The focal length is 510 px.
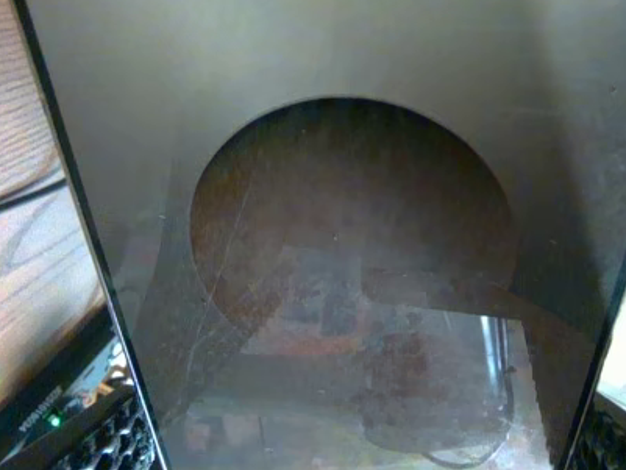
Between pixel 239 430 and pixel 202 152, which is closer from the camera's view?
pixel 202 152

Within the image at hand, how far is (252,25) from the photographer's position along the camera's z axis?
0.06 m

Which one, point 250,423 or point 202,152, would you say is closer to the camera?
point 202,152

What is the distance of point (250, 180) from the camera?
7.5 centimetres

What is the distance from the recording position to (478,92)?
64mm

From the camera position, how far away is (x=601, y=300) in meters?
0.07

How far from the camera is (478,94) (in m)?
0.06

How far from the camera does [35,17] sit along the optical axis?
66 mm

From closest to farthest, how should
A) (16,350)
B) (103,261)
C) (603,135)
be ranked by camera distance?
1. (603,135)
2. (103,261)
3. (16,350)

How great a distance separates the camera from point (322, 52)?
64mm

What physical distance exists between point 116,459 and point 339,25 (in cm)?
7.3

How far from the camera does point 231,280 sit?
0.272ft

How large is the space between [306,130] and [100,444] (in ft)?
0.18

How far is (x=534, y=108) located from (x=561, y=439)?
2.37 inches

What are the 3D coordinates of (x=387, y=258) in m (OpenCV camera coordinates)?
(0.012, 0.004, 0.078)

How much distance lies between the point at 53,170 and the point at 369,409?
0.953ft

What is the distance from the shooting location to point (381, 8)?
6.1 centimetres

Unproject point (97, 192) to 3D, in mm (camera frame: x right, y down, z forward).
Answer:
(-32, -6, 78)

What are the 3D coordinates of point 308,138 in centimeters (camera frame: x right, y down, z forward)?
(0.0, -1.3, 7.0)

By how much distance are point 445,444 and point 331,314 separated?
3.6 centimetres

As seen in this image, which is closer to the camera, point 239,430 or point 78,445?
point 78,445

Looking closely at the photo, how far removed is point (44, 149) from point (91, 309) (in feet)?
0.80

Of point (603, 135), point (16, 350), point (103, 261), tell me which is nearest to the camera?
point (603, 135)
